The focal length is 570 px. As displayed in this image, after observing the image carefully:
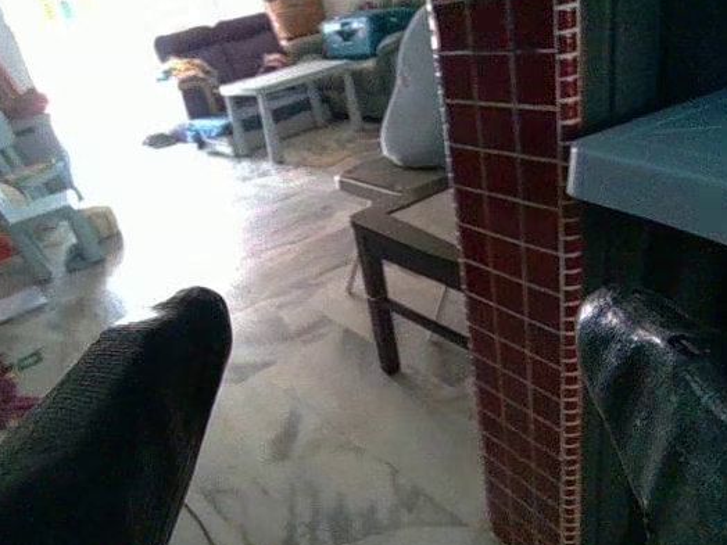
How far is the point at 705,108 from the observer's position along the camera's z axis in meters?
0.472

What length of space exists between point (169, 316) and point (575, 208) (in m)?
0.493

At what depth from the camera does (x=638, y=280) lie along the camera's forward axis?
617 millimetres

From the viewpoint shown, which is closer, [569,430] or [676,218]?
[676,218]

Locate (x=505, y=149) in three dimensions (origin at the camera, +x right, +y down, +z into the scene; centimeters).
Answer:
(13.9, -12.1, 55.0)

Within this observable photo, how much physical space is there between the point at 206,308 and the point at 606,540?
895 mm

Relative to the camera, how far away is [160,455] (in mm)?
70

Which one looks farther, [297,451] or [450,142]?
[297,451]

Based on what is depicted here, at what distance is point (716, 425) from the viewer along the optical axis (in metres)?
0.063

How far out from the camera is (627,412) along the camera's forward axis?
0.081m

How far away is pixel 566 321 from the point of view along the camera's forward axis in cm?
57.8

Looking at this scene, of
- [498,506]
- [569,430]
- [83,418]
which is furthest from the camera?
[498,506]

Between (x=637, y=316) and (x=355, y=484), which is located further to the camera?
(x=355, y=484)

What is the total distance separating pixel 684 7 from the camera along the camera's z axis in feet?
1.615

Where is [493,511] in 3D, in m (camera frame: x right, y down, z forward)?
(0.204, 0.376, 0.882)

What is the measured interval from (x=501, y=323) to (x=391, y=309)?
1.708ft

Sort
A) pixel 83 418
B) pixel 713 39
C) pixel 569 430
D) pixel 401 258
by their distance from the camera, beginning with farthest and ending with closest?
1. pixel 401 258
2. pixel 569 430
3. pixel 713 39
4. pixel 83 418

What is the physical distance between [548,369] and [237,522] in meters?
0.699

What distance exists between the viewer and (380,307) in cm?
120.7

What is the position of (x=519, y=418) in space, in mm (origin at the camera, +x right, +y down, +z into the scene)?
(200, 187, 721)

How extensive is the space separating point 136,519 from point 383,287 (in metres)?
1.125

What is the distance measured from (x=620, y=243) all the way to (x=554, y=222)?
0.293ft

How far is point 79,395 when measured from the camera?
0.065 metres
